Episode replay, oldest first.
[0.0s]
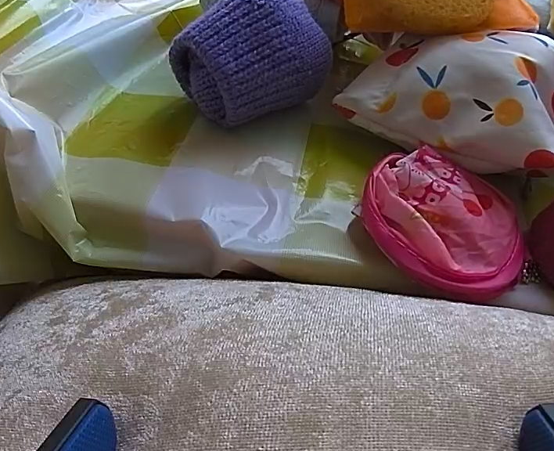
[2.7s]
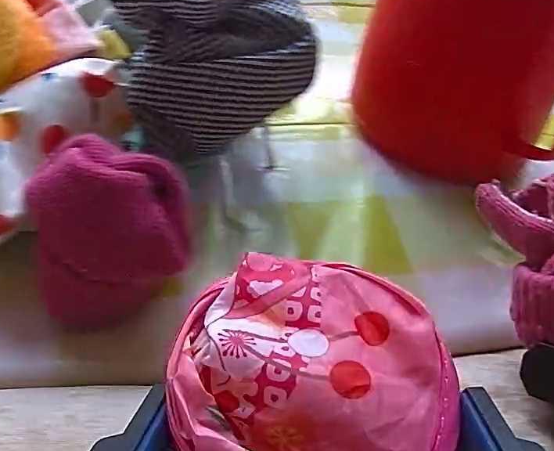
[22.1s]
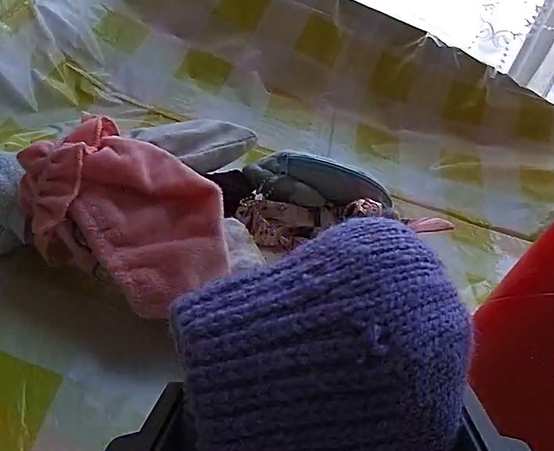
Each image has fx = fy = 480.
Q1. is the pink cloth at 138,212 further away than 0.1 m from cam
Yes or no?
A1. yes

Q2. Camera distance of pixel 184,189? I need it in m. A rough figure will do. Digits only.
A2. 0.26

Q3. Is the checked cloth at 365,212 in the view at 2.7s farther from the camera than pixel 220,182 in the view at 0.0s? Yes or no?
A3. yes

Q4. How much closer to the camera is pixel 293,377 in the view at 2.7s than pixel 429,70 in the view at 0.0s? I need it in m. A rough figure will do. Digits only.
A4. 0.12

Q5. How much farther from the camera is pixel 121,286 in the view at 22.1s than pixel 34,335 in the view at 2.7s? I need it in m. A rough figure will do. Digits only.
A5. 0.05

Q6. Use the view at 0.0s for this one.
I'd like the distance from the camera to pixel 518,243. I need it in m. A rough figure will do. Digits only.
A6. 0.18

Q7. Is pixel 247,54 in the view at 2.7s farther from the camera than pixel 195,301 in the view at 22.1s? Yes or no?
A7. yes

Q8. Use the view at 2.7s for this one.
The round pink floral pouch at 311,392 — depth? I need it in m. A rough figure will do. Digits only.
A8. 0.09

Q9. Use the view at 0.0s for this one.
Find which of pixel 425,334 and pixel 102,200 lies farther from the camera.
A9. pixel 102,200

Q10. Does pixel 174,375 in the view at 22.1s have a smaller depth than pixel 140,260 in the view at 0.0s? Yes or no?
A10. no

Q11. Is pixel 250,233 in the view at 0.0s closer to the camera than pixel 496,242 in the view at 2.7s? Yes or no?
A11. yes

